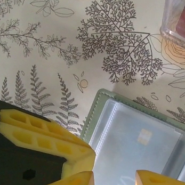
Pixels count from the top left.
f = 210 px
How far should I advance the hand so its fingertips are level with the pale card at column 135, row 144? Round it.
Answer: Roughly 0.06 metres.
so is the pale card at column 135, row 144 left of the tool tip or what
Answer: Nope.
